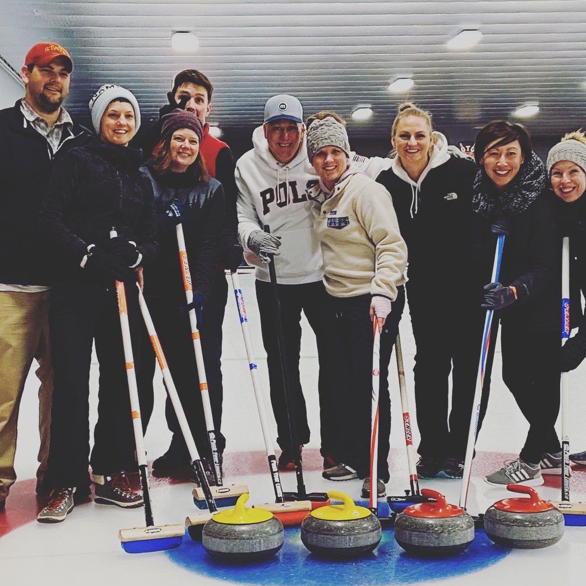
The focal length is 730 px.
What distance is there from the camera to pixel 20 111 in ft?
10.4

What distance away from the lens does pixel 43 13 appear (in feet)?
25.1

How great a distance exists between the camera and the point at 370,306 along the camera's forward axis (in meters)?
3.29

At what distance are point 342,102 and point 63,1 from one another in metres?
5.31

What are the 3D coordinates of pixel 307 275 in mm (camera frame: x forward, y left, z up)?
(3635, -72, 88)

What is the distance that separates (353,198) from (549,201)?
0.87 metres

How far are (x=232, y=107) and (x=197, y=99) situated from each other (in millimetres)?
8417

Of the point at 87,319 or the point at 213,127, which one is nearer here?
the point at 87,319

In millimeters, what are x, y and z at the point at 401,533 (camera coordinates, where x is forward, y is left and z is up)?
(2503, -372, -825)

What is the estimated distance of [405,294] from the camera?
3.54 m

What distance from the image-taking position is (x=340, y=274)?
3405 mm

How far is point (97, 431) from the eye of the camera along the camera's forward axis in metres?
3.33

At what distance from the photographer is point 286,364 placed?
3.29 m

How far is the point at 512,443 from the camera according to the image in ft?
13.8

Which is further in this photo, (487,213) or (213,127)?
(213,127)

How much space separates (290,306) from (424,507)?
4.67 ft

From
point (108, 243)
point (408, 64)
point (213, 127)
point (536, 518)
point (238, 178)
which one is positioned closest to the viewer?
point (536, 518)

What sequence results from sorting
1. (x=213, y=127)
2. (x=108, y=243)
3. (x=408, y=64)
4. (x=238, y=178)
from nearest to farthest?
(x=108, y=243)
(x=238, y=178)
(x=408, y=64)
(x=213, y=127)

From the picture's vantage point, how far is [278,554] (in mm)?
2587

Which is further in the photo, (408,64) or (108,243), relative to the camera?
(408,64)

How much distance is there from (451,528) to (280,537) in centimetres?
57

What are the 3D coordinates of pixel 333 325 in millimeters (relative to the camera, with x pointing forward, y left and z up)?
(3506, -194, -158)

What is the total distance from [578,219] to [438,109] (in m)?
9.65
